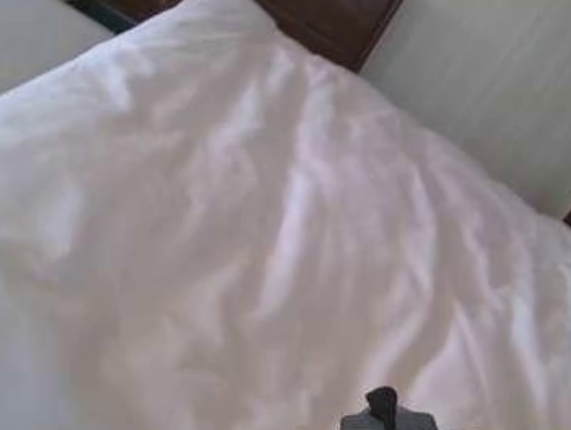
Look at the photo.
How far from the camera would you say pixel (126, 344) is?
Roughly 37 cm from the viewpoint.
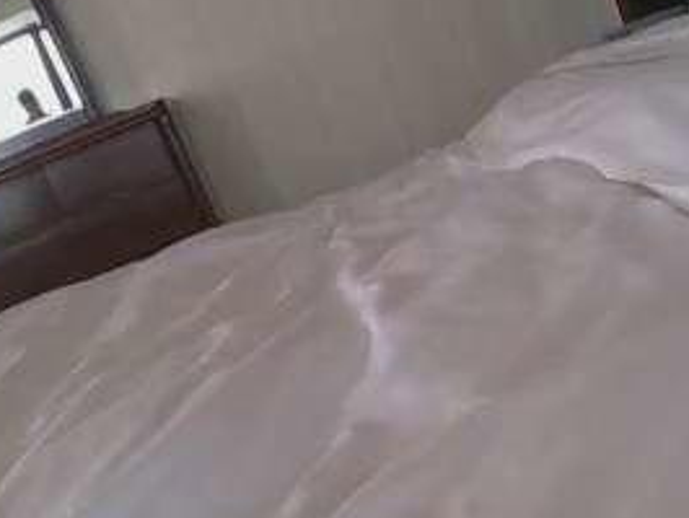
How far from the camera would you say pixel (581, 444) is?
Roughly 40 cm from the viewpoint.
